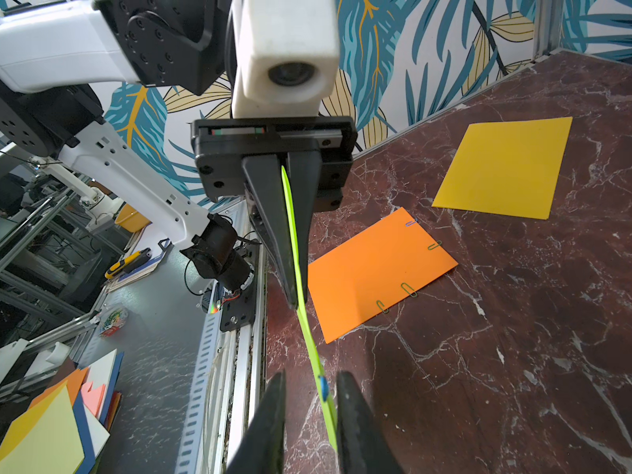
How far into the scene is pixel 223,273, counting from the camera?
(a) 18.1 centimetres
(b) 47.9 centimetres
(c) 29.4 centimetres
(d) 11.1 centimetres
(b)

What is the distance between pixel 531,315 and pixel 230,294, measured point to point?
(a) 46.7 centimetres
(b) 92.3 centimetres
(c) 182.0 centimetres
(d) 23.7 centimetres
(a)

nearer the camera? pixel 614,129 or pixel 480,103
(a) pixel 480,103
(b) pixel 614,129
(b)

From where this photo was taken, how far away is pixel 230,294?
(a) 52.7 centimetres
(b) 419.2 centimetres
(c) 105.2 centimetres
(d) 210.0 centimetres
(a)

